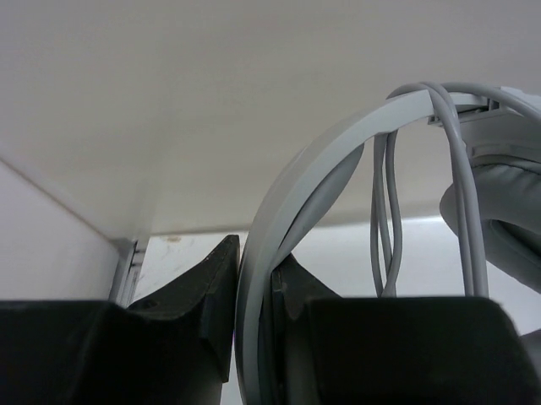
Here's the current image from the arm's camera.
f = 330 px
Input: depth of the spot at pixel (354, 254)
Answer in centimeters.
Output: Around 55.6 cm
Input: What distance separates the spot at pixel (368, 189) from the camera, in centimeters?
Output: Around 51.4 cm
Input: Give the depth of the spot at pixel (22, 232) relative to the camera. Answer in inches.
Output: Around 20.4 in
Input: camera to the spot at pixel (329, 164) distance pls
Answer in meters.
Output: Around 0.113 m
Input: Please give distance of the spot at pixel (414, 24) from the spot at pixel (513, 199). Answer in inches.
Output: Around 8.7 in
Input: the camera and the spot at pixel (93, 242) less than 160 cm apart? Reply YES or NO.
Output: YES
